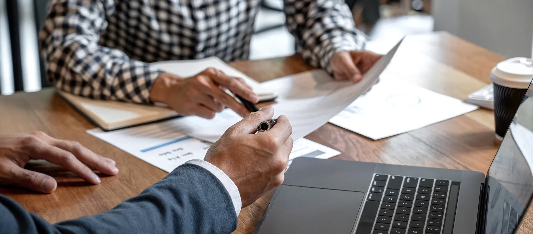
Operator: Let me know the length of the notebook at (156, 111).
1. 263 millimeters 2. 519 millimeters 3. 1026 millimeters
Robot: 1
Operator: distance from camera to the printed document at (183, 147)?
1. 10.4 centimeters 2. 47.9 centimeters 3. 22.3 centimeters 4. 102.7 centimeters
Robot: 4
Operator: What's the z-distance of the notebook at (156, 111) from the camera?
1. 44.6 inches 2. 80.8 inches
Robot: 1
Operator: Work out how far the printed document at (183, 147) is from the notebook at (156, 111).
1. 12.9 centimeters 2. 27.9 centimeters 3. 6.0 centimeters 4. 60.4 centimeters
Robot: 1
